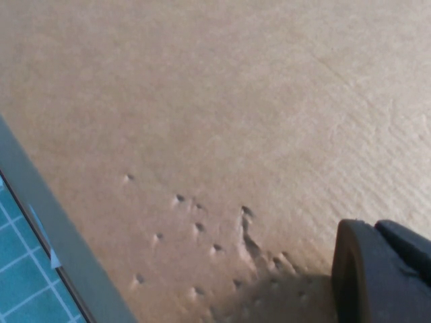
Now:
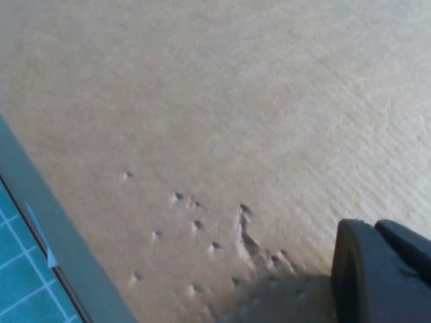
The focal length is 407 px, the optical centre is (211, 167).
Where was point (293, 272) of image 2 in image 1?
[294, 273]
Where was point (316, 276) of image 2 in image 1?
[317, 277]
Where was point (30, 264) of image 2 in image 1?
[35, 264]
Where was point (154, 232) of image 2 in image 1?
[155, 235]
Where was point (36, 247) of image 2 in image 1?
[39, 247]
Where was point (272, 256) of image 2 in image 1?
[273, 258]
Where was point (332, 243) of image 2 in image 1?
[333, 244]
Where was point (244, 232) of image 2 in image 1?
[245, 234]
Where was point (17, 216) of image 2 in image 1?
[21, 217]
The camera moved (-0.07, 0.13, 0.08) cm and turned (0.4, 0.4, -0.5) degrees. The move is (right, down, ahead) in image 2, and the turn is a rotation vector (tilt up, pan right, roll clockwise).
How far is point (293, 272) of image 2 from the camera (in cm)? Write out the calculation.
In image 1: (294, 273)
Lens distortion: small
Corrected for the turn = (294, 273) rotated by (-0.4, -0.4, 0.5) degrees = (290, 277)
Disparity in y = 277 - 272 = 5 px, too small to triangulate
Estimated depth ~ 11.6 cm
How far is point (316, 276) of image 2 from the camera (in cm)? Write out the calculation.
In image 1: (317, 277)
Lens distortion: small
Corrected for the turn = (317, 277) rotated by (-0.4, -0.4, 0.5) degrees = (313, 281)
Disparity in y = 281 - 276 = 5 px, too small to triangulate
Estimated depth ~ 11.6 cm
